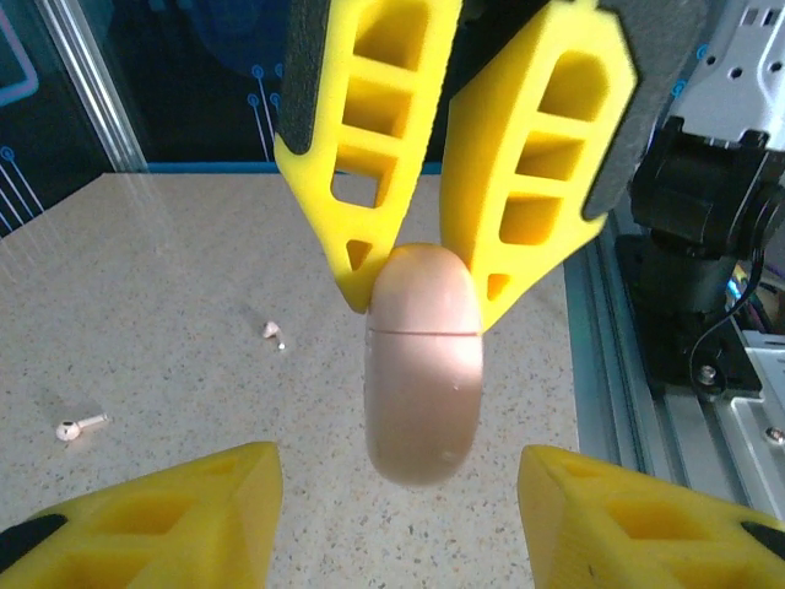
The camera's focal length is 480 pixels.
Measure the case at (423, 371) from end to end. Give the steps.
Real size ≈ 4.3 cm
Edges: (423, 243), (423, 485)
Apparent size = 485 − 243 = 242 px
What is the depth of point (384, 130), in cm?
9.3
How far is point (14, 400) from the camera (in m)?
0.387
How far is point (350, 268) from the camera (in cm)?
9.1
